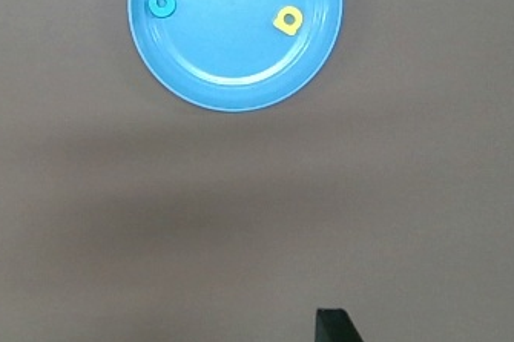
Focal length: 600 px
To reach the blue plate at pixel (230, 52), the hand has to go right.
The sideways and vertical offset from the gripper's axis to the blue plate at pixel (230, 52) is 5.9 centimetres right and 6.8 centimetres up.
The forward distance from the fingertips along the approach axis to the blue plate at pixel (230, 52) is 41.9 centimetres.
